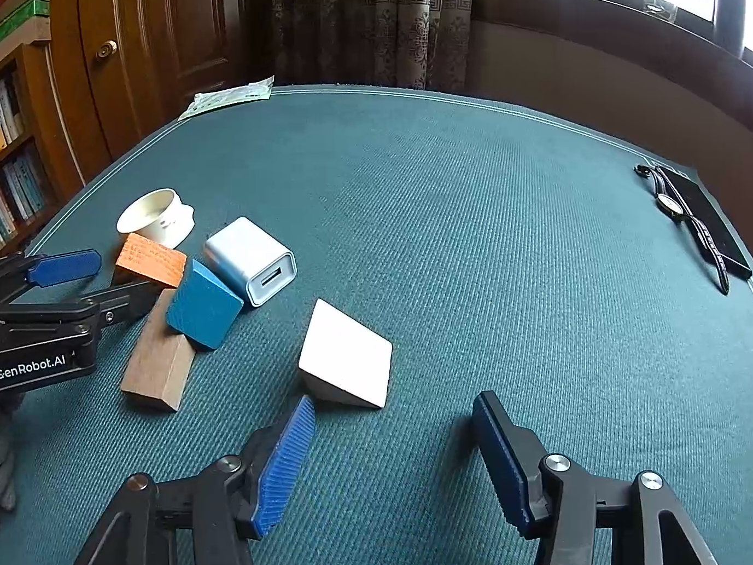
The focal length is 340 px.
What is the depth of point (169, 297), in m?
0.14
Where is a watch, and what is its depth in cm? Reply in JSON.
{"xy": [673, 203], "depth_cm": 23.1}
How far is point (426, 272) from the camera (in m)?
0.17
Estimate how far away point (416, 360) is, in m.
0.14
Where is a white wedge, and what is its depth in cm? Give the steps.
Location: (348, 356)
Edge pixels: (337, 403), (356, 321)
Span in pixels = √((356 − 337)² + (403 − 321)²) = 84 px
Actual span ≈ 3.3 cm
Depth = focal length × actual span / span in pixels = 340 × 3.3 / 84 = 13.4 cm
